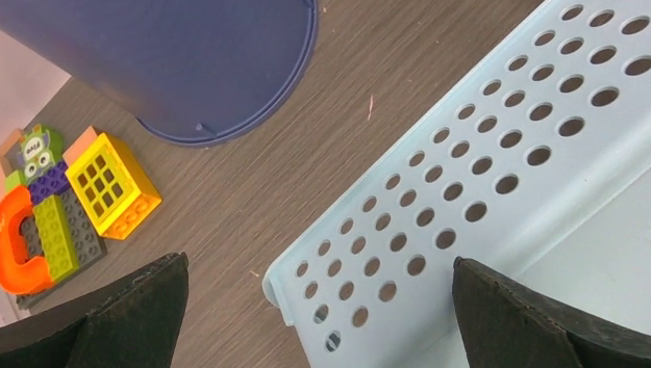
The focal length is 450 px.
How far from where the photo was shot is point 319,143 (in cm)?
42.6

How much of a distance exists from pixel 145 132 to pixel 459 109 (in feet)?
1.353

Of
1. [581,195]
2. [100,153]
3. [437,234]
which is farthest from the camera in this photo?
[100,153]

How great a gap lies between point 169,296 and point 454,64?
0.342 m

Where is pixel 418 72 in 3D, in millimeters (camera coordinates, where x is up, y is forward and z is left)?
(100, 410, -83)

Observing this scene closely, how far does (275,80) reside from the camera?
0.437m

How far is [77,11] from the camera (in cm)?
30.0

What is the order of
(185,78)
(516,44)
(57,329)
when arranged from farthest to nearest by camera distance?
(185,78) > (516,44) > (57,329)

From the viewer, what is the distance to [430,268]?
157mm

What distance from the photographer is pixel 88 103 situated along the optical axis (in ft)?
1.811

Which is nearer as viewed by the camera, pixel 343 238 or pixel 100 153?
pixel 343 238

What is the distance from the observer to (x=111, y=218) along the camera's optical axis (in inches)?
17.63

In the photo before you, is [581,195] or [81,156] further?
[81,156]

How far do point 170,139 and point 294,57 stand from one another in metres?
0.157

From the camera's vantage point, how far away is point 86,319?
8.7 centimetres

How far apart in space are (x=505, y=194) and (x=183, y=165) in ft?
1.265

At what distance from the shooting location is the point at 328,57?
448mm

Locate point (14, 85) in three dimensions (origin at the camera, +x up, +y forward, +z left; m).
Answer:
(0.121, 0.557, 0.383)

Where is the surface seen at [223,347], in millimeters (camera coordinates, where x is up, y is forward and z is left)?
(-151, 404, 94)

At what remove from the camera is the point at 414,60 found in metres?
0.415

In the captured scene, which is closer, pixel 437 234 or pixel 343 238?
pixel 437 234

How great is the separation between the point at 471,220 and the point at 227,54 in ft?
0.938

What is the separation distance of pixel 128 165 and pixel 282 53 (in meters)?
0.199
